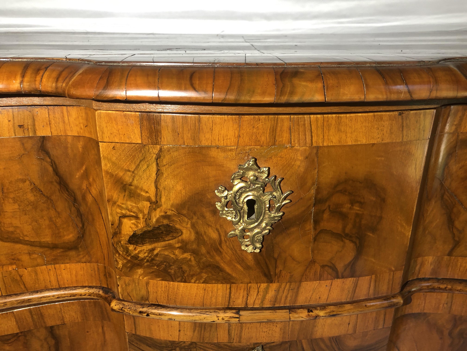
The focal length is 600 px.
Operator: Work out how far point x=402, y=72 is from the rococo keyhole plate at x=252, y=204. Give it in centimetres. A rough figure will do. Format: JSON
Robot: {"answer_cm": 21}
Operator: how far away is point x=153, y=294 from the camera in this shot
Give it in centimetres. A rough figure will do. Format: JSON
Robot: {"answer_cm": 69}
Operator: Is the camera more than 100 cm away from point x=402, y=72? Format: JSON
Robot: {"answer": false}
